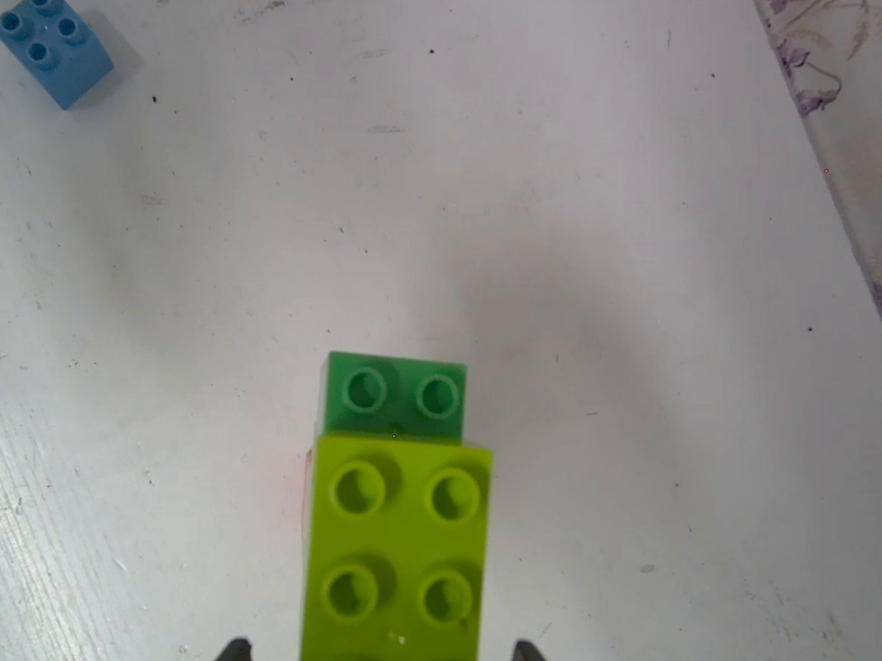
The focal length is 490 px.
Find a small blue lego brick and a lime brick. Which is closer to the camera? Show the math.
Small blue lego brick: pixel (52, 45), depth ≈ 21.6 cm
Lime brick: pixel (393, 608), depth ≈ 8.6 cm
Depths: 8.6 < 21.6
Closer: lime brick
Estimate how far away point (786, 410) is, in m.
0.274
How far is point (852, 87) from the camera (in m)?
0.281
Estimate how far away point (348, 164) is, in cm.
24.9
